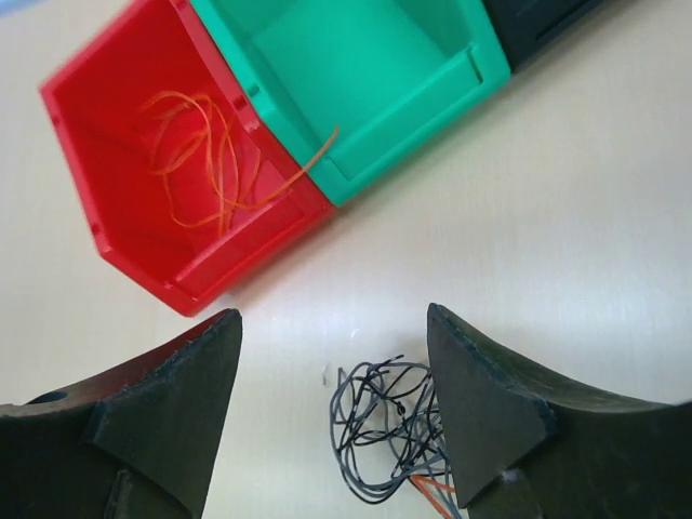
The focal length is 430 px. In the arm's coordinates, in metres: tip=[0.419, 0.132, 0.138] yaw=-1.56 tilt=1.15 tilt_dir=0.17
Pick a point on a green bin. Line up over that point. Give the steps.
Green bin: at (368, 76)
Spot straight below the gripper: (403, 338)
Error right in the picture ≈ -0.012 m
Error up in the picture ≈ 0.169 m
Picture right, in the arm's axes = (cos(yaw), sin(yaw)) = (cos(-1.56), sin(-1.56)) = (0.011, -1.000)
Picture up, in the arm's axes = (-sin(yaw), cos(yaw)) = (1.000, 0.011)
Move = error right × picture right + error up × picture up = -0.012 × (0.011, -1.000) + 0.169 × (1.000, 0.011) = (0.169, 0.014) m
New position = tip + move = (0.419, 0.132) + (0.169, 0.014) = (0.588, 0.146) m
Length of the move = √(0.169² + 0.014²) = 0.170 m
Already lined up (within 0.02 m)? 0.170 ≥ 0.02, so no
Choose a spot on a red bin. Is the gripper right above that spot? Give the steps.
Red bin: at (114, 231)
Spot straight below the gripper: (403, 338)
Error right in the picture ≈ -0.152 m
Error up in the picture ≈ 0.063 m
Picture right, in the arm's axes = (cos(yaw), sin(yaw)) = (cos(-1.56), sin(-1.56)) = (0.011, -1.000)
Picture up, in the arm's axes = (-sin(yaw), cos(yaw)) = (1.000, 0.011)
Move = error right × picture right + error up × picture up = -0.152 × (0.011, -1.000) + 0.063 × (1.000, 0.011) = (0.061, 0.153) m
New position = tip + move = (0.419, 0.132) + (0.061, 0.153) = (0.480, 0.285) m
Length of the move = √(0.061² + 0.153²) = 0.165 m
Lined up (within 0.02 m)? 0.165 ≥ 0.02, so no
